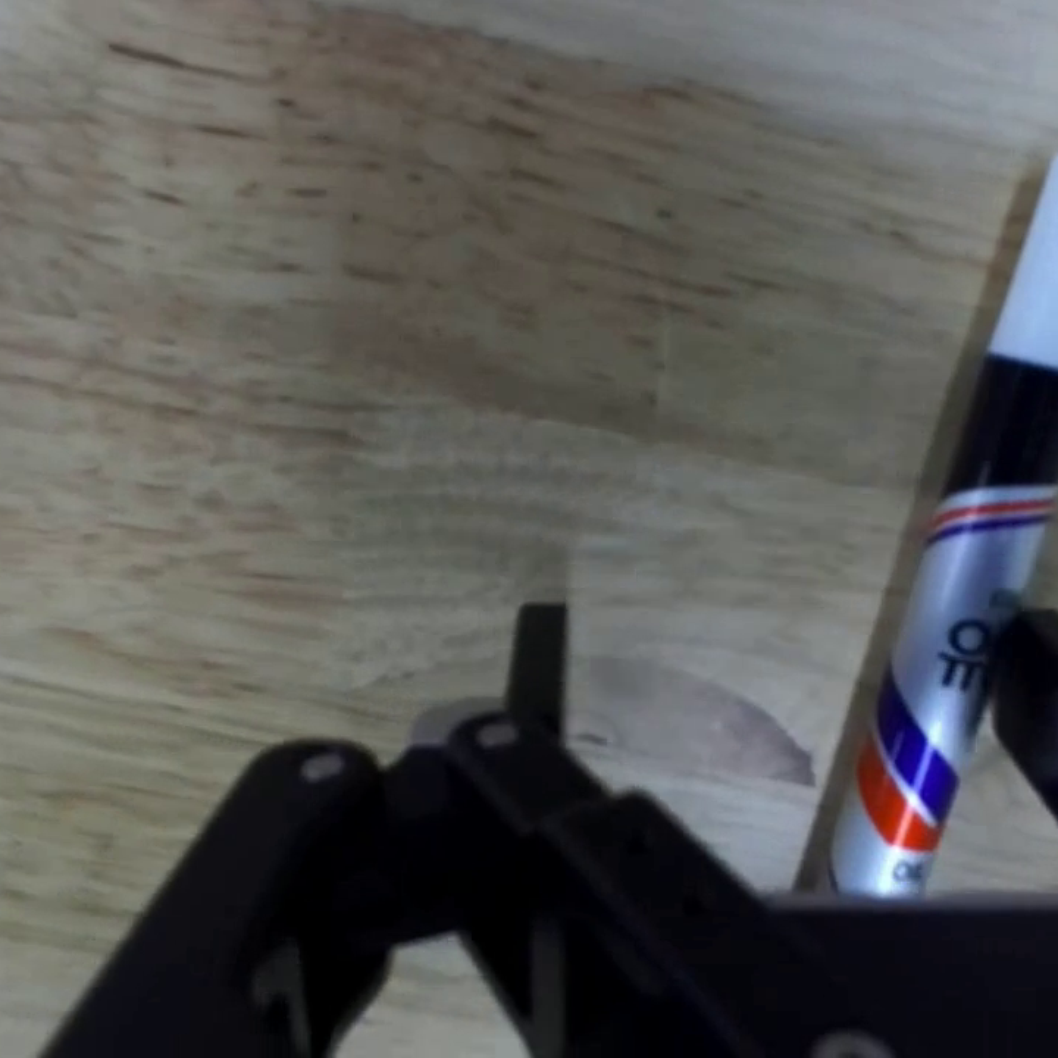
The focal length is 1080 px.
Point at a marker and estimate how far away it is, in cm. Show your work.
Position in the image: (1042, 357)
Opposite edges: (938, 507), (1041, 541)
Size in pixels = √((1041 - 938)² + (541 - 507)²) = 108 px
Physical size ≈ 1.5 cm
Depth = focal length × physical size / size in pixels = 1080 × 1.5 / 108 = 15.0 cm
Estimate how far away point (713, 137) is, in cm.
15.4
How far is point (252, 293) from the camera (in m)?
0.16
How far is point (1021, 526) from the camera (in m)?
0.15
